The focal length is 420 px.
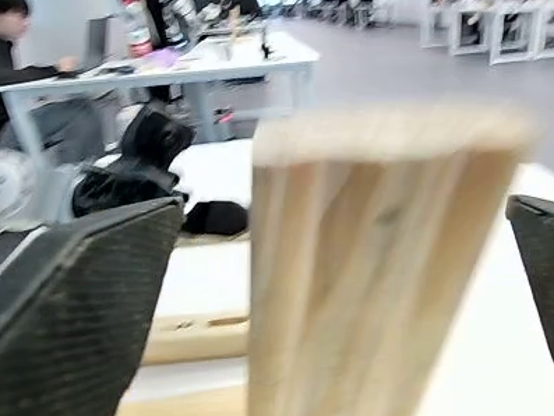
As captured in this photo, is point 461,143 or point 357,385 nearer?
point 461,143

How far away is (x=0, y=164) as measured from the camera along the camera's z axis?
35.8 centimetres

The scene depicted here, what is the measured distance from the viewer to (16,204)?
364mm

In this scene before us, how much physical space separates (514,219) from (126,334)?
8.2cm

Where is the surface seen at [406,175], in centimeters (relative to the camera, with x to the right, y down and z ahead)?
(2.6, -0.7, 8.2)

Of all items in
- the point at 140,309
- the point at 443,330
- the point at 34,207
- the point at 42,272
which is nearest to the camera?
the point at 42,272

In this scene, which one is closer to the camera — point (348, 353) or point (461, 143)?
point (461, 143)

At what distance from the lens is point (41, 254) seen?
0.216 feet

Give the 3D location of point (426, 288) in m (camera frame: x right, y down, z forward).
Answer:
(0.037, 0.020, 0.101)

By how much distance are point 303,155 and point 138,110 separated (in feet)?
0.930

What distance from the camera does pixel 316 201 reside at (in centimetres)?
8.7

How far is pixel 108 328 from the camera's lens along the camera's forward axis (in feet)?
0.245

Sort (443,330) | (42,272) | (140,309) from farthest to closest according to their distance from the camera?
1. (443,330)
2. (140,309)
3. (42,272)

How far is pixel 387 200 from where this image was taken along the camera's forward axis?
0.085 meters

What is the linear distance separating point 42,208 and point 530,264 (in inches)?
14.69

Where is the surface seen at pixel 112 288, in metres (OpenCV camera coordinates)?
(-0.027, 0.013, 0.076)

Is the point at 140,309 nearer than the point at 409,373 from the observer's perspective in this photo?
Yes

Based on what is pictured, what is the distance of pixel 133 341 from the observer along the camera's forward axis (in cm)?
8.2

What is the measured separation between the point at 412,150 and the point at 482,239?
2.9 centimetres

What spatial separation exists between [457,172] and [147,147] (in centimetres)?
28.5

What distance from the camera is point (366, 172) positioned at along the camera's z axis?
3.24 inches

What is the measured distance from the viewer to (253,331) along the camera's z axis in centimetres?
11.0
